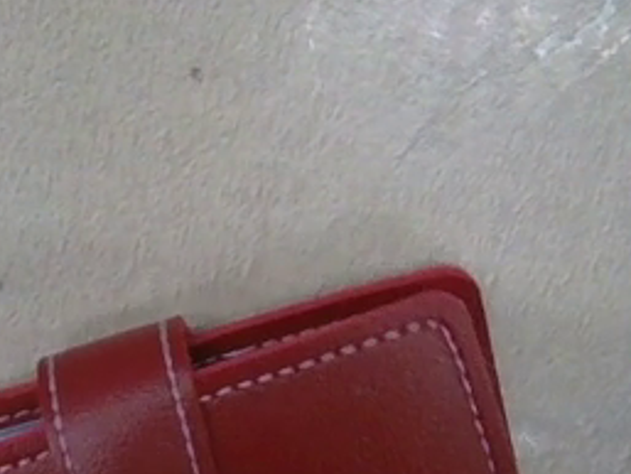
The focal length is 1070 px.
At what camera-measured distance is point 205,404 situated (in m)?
0.140

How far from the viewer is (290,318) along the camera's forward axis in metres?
0.157

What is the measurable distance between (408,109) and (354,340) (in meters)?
0.035

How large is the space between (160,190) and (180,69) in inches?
0.67

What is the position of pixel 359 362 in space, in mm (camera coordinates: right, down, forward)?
(5, 17, 143)

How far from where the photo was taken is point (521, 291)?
16.4 centimetres

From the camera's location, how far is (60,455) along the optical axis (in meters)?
0.138

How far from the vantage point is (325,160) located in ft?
0.516

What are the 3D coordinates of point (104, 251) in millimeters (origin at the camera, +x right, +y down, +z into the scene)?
(-31, 2, 156)

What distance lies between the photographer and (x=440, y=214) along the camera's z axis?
16.1 centimetres

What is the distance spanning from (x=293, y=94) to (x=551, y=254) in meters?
0.045

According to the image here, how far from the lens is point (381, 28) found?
15.5 centimetres

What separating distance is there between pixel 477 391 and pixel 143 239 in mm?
52

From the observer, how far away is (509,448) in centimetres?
14.8

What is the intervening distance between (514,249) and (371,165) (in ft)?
0.081

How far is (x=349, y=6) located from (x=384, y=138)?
0.74 inches

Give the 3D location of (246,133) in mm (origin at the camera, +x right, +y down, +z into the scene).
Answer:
(-10, -14, 155)

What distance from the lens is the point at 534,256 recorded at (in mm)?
163

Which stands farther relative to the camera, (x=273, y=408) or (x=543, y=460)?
(x=543, y=460)
